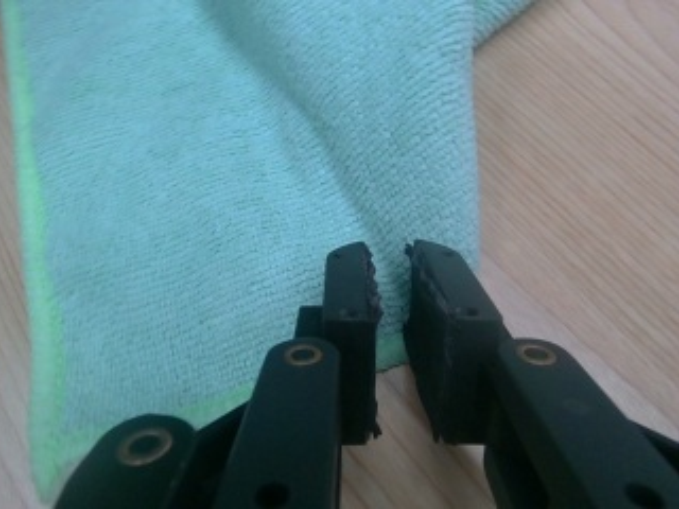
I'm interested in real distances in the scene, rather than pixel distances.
The Euclidean distance from pixel 453,416 to pixel 172,387 measures 6 centimetres.
Between pixel 189,124 and pixel 370,266, the lens is nearest to pixel 370,266.
The distance from the camera to pixel 172,387 is 10 centimetres.
